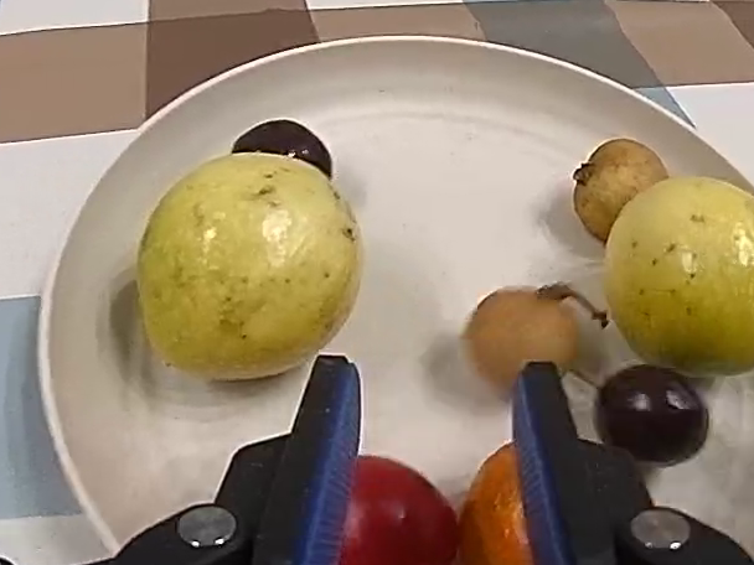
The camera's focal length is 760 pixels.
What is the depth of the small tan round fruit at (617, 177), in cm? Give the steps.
True size ≈ 2.8 cm
Endpoints: (578, 218), (646, 148)
Apparent size = √((646 − 578)² + (218 − 148)²) = 98 px
Distance from the camera = focal length × true size / apparent size = 760 × 2.8 / 98 = 21.7 cm
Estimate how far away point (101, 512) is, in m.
0.12
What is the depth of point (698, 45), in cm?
31.9
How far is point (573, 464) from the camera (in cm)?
9.3
